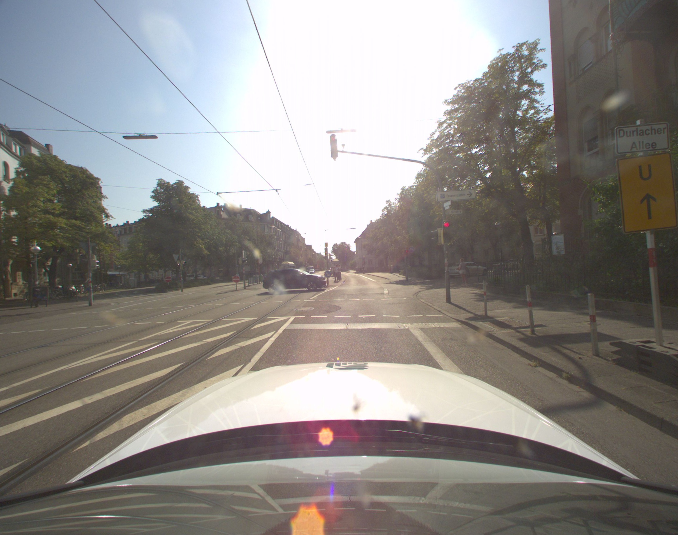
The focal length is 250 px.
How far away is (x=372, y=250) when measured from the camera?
71966 mm

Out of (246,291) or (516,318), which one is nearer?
(516,318)

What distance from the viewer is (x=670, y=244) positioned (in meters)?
5.06

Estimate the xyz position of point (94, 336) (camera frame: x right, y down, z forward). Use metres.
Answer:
(-6.44, 1.79, 6.55)

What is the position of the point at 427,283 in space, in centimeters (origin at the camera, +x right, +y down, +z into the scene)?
(621, 131, 1891)

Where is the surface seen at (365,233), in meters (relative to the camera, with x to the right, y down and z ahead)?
(6.81, -9.89, 78.90)

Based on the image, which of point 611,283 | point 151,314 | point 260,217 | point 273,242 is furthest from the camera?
point 260,217

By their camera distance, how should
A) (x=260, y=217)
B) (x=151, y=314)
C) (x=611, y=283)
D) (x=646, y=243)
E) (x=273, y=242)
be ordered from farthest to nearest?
(x=260, y=217) > (x=273, y=242) > (x=151, y=314) > (x=611, y=283) > (x=646, y=243)

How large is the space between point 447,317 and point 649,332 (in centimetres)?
373

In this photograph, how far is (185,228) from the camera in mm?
30039

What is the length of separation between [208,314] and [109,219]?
3421 centimetres

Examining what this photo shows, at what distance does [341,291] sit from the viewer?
15.8 meters

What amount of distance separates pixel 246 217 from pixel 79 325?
6836 cm

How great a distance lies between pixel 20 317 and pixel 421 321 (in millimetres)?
17802

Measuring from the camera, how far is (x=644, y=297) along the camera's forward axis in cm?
547

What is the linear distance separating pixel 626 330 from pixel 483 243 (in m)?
54.4

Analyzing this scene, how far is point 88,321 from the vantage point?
954 centimetres

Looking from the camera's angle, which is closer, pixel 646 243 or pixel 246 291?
pixel 646 243

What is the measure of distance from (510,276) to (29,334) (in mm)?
17776

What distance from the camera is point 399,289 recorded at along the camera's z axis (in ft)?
51.9

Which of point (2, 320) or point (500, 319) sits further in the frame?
point (2, 320)

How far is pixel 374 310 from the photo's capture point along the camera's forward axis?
8400 millimetres

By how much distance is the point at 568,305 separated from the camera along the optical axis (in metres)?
7.03
